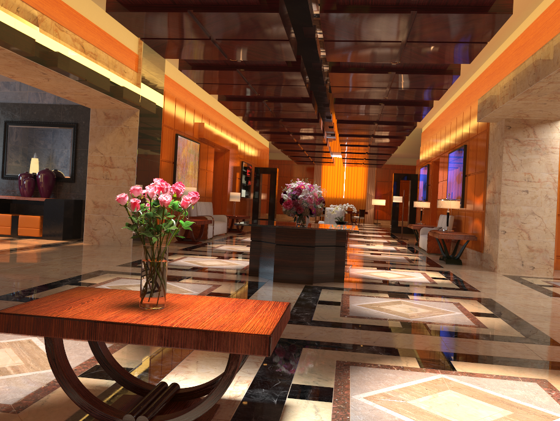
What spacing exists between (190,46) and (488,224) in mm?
6420

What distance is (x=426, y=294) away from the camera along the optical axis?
6.79 m

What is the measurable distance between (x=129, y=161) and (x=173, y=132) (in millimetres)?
2478

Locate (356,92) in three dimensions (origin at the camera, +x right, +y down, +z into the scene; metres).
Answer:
(1.52, -2.32, 10.72)

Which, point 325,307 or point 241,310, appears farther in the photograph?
point 325,307

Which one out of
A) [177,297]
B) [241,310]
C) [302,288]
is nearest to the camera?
[241,310]

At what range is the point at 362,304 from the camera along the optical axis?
19.3ft

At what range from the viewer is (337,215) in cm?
1491

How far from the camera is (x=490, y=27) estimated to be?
6535 mm

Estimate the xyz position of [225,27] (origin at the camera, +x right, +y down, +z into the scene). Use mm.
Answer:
(-717, -2384, 7042)

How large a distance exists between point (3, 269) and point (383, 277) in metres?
5.23

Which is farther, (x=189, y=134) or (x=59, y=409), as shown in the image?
(x=189, y=134)

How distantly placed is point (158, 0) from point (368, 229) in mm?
19870

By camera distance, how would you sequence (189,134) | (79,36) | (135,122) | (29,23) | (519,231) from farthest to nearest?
(189,134), (135,122), (519,231), (79,36), (29,23)

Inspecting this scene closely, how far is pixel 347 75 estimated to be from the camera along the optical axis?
367 inches

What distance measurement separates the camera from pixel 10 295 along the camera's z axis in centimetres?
531

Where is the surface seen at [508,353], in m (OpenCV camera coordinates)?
(1.72, 1.08, 4.14)

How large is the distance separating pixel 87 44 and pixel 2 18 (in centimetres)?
232

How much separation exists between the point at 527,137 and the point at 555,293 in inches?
129

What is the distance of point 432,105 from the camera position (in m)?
11.8

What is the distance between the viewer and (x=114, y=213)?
10.9 metres

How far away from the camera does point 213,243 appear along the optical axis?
41.8 ft

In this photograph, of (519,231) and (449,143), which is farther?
(449,143)
